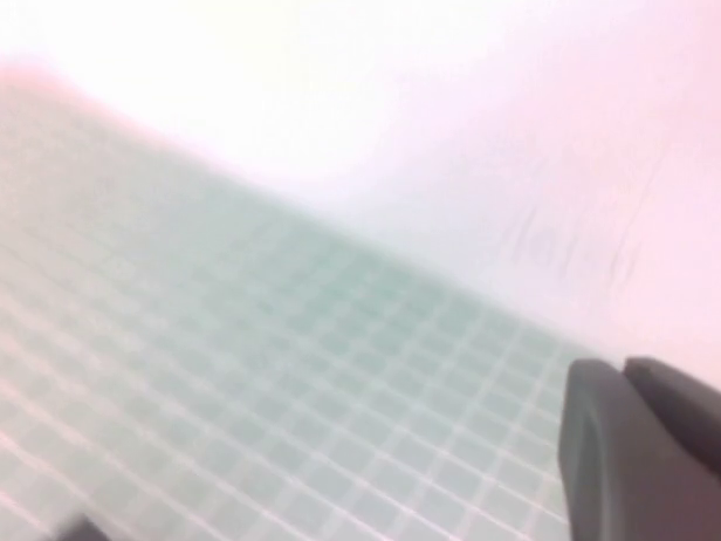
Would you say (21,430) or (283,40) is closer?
(21,430)

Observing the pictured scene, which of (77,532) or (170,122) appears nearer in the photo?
(77,532)

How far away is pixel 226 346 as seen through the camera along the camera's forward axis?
2.468 feet

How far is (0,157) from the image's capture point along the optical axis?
942mm

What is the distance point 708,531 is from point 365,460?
64.3 cm

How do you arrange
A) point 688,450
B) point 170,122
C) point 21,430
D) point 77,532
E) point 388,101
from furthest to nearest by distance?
1. point 170,122
2. point 388,101
3. point 21,430
4. point 77,532
5. point 688,450

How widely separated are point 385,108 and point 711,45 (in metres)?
0.332

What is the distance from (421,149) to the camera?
814mm

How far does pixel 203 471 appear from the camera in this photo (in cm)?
63.2

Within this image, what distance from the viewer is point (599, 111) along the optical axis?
68.5 centimetres

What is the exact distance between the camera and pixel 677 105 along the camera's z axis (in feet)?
2.116

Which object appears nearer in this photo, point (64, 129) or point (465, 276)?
point (465, 276)

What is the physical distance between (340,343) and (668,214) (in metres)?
0.362

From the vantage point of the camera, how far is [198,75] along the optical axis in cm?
92.1

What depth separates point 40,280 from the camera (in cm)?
78.5

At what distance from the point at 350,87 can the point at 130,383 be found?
401 millimetres

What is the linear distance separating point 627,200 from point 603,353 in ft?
0.644

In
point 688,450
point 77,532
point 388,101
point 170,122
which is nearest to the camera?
point 688,450

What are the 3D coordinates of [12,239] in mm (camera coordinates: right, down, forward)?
(-403, -36, 827)

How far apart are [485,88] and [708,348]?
14.57 inches

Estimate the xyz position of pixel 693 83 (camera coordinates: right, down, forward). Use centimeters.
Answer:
(28.8, -16.2, 62.6)

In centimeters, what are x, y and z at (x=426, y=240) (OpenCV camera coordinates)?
(8.2, -3.7, 88.3)

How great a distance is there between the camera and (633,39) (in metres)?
0.631
